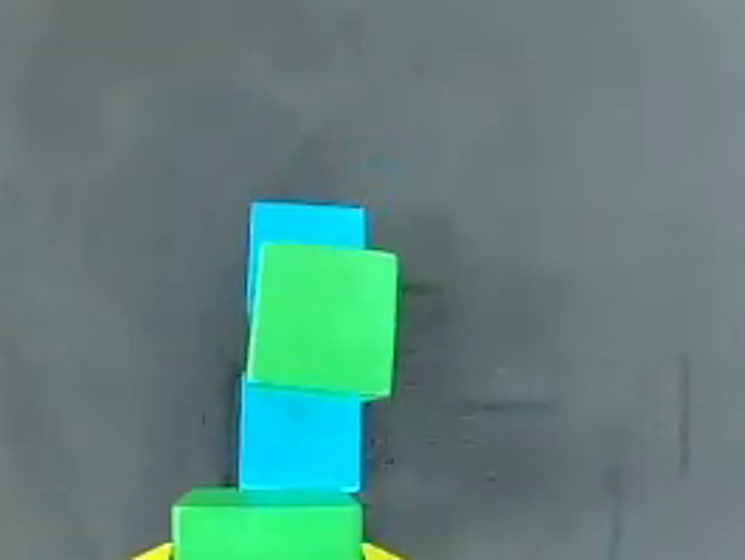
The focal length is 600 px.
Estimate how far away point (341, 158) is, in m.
0.189
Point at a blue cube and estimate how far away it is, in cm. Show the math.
Location: (299, 434)
Edges: (241, 433), (362, 437)
Apparent size = sqrt((362 - 241)^2 + (437 - 433)^2) = 121 px
Physical size ≈ 3.0 cm
Distance from the camera = focal length * physical size / apparent size = 600 * 3.0 / 121 = 14.9 cm
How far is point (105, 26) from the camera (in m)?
0.195
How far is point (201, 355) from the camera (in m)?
0.176
